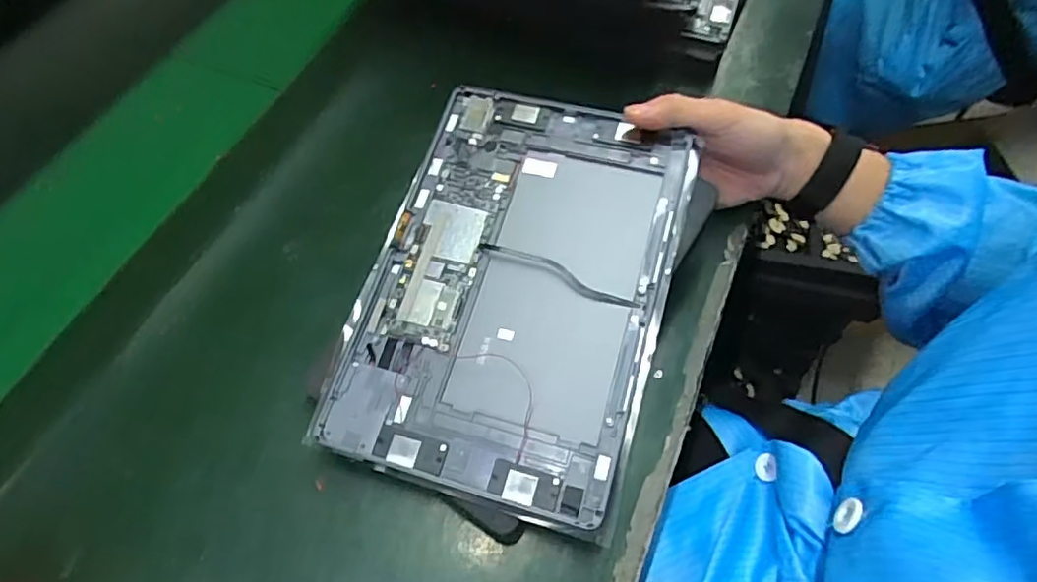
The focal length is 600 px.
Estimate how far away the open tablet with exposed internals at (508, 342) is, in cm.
37.1
